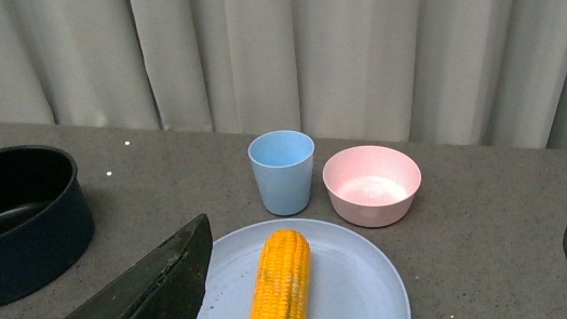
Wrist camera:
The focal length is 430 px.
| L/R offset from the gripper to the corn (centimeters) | left by 6 |
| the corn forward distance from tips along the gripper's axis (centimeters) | 17 |
